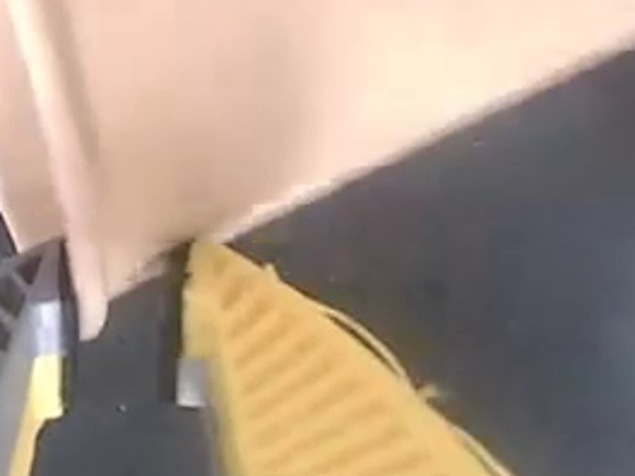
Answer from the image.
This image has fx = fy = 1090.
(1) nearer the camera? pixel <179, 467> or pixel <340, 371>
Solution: Pixel <340, 371>
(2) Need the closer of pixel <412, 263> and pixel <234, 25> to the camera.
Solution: Pixel <234, 25>
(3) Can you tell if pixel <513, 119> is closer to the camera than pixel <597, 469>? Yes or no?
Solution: Yes
